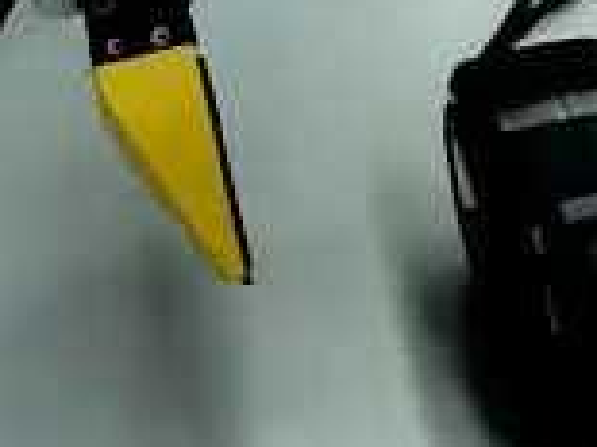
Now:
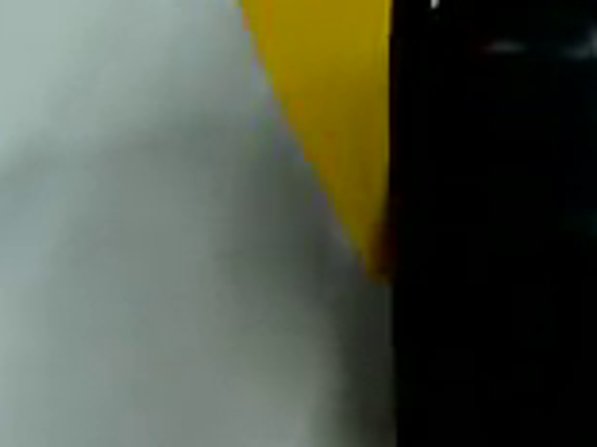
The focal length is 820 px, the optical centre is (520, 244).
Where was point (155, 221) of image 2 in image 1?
[229, 325]
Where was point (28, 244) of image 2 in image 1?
[132, 376]
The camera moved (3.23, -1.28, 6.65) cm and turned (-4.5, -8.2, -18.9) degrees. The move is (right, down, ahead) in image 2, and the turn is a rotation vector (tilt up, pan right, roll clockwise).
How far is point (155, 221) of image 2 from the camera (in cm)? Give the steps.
Same point in image 1: (229, 325)
Lens distortion: too large to triangulate
Depth by eye ≈ 18.1 cm
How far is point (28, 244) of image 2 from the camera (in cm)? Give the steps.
Same point in image 1: (132, 376)
Lens distortion: too large to triangulate
Depth by eye ≈ 17.4 cm
